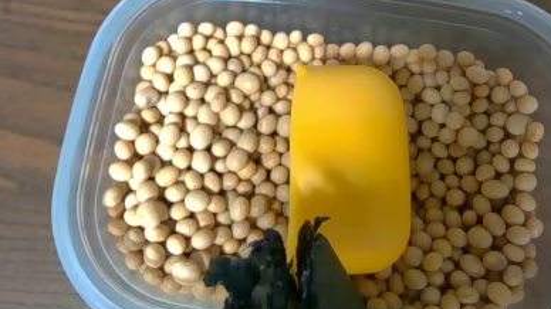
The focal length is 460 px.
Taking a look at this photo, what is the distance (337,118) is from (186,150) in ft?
0.172

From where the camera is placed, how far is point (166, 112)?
0.154 meters

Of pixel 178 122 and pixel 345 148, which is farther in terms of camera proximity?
pixel 178 122

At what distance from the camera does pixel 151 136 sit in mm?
150

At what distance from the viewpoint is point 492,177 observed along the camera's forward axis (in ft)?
0.513

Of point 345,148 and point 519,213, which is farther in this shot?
point 519,213

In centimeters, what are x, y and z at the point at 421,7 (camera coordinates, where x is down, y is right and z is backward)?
(-5.0, 4.9, -15.1)

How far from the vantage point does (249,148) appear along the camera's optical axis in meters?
0.155

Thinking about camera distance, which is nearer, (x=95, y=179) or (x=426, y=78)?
(x=95, y=179)

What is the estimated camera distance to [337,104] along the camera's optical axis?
0.433 ft

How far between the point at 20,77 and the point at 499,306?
219 mm

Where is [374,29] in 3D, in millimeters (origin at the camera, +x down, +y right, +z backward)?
(-45, 35, -161)

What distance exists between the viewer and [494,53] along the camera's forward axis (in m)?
0.157

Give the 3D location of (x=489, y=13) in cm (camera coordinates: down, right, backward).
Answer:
(-4.7, 7.1, -14.8)

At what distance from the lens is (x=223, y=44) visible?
16.2 cm

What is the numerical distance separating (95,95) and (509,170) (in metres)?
0.138

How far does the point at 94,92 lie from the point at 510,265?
0.459 ft

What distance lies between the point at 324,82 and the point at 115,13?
7.0cm

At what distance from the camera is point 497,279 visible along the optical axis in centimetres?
14.8

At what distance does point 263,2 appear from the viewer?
156 millimetres
